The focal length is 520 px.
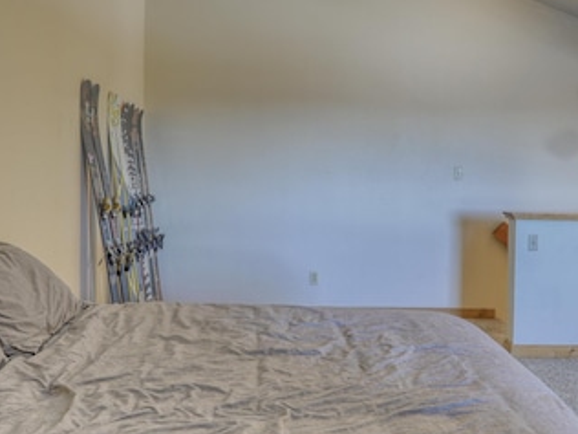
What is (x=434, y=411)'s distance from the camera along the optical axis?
1.29 metres

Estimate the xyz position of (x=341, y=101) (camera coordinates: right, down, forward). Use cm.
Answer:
(43, -95, 420)

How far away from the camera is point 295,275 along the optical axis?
4335mm

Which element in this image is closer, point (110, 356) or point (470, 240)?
point (110, 356)

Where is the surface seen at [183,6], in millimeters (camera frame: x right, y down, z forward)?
(-845, -1710, 4161)

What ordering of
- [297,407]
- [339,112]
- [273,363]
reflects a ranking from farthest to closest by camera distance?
[339,112] → [273,363] → [297,407]

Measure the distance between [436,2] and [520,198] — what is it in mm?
1734

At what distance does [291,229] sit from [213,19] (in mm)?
1822

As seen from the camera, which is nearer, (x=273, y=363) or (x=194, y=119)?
(x=273, y=363)

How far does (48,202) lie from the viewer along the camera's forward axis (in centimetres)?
262

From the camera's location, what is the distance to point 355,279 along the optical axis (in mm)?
4319

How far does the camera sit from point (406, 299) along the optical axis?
4321 millimetres

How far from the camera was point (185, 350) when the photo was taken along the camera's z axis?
5.75 ft

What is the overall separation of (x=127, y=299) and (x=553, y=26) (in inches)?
152

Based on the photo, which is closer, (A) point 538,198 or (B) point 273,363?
(B) point 273,363

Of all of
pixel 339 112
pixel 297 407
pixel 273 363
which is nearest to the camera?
pixel 297 407

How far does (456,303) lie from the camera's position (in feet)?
14.2

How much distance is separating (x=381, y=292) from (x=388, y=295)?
68mm

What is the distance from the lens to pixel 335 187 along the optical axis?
14.0 ft

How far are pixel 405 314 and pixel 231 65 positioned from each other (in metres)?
2.76

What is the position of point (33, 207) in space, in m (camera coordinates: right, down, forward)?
(-1.18, -0.05, 2.48)

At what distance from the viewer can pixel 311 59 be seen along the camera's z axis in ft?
13.7

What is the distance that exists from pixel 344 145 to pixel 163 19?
179 cm
